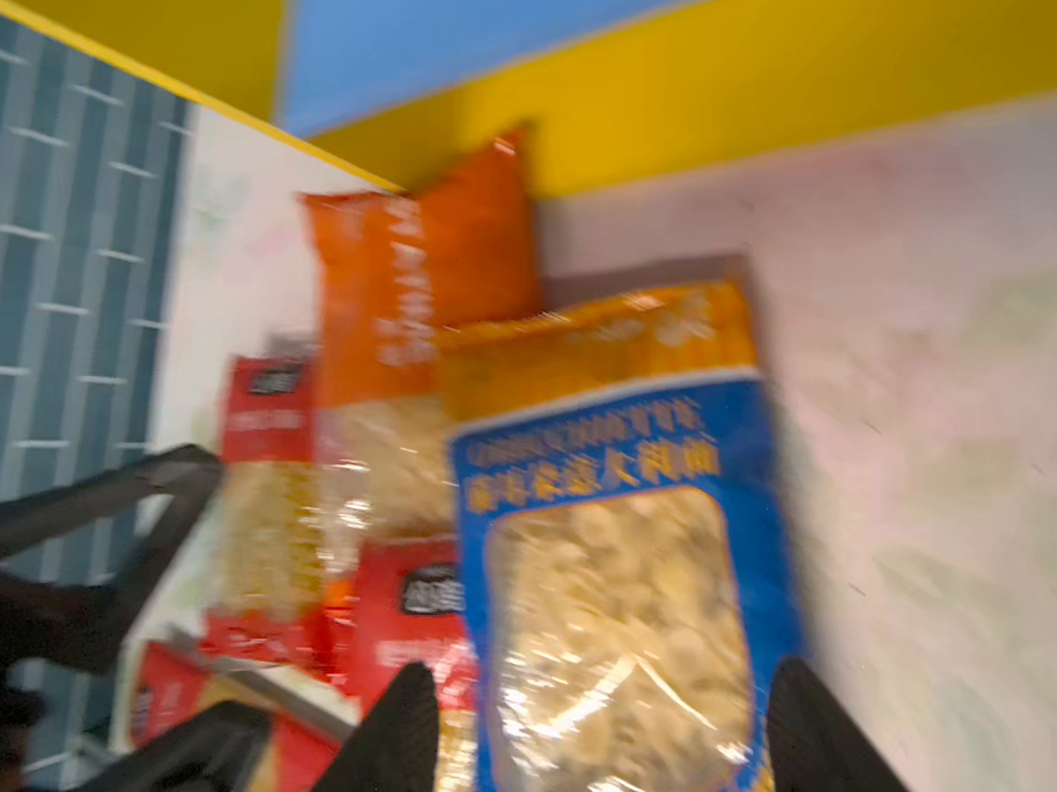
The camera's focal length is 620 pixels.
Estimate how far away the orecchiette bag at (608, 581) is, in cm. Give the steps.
Actual span ≈ 15.7 cm
Edge pixels: (466, 592), (788, 568)
Span in pixels = √((788 − 466)² + (592 − 568)²) = 323 px
Depth = focal length × actual span / span in pixels = 620 × 15.7 / 323 = 30.1 cm
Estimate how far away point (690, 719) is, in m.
0.271
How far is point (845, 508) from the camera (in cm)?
29.5
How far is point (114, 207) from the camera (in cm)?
66.4
